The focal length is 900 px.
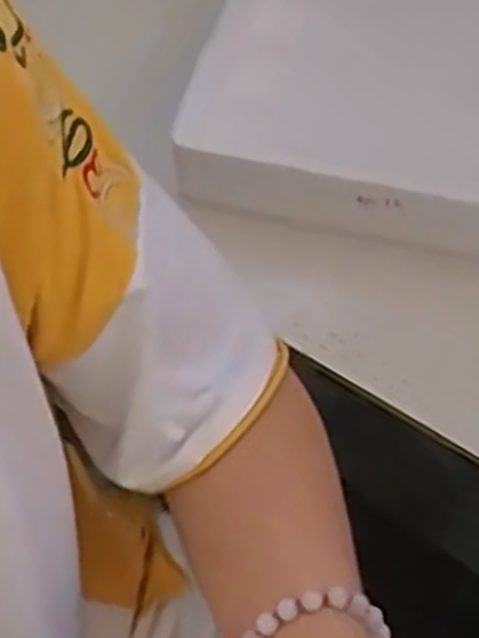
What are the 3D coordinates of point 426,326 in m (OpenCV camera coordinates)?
(0.124, 0.005, 0.595)

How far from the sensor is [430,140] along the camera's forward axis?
532 millimetres

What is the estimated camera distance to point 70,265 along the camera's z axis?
298mm

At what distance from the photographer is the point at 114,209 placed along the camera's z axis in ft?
1.008

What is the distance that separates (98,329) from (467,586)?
756mm

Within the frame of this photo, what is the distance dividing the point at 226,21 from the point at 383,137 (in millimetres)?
128

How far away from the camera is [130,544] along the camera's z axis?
0.537 metres

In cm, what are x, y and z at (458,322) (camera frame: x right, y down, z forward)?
(14.3, 0.2, 58.5)

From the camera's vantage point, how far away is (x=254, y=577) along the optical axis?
313 mm

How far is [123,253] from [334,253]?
0.269 metres

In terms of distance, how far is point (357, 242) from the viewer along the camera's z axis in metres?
0.540

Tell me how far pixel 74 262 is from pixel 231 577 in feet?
0.406

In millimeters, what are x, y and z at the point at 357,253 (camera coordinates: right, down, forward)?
(73, -40, 550)

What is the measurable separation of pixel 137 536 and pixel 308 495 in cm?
24.3

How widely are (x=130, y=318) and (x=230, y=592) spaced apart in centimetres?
10.3

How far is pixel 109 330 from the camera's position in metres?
0.319

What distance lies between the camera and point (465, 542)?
90.9 cm

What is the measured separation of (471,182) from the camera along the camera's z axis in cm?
49.7
